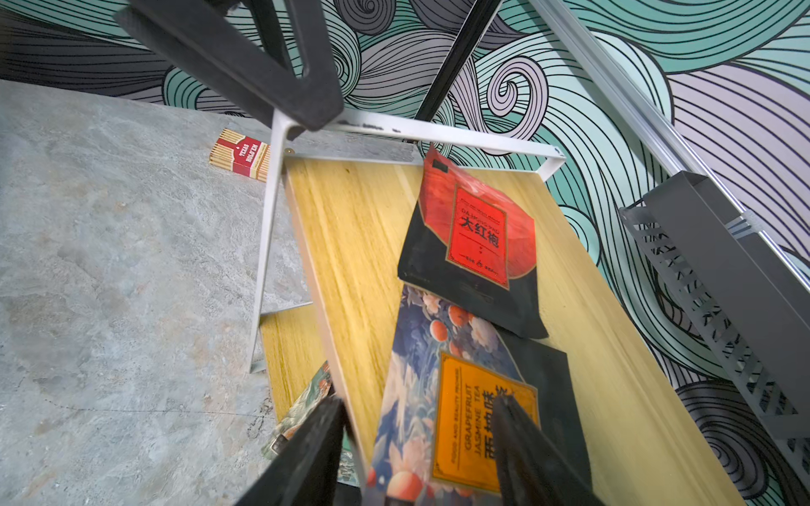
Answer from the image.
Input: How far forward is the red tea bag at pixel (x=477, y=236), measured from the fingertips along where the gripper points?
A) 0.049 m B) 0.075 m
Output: B
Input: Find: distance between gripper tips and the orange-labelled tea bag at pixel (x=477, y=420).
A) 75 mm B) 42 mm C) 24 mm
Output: C
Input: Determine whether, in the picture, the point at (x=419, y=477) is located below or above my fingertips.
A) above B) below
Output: B
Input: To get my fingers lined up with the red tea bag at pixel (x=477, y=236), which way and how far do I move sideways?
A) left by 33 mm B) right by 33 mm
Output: B
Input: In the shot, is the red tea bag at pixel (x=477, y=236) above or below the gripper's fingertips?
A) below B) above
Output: B
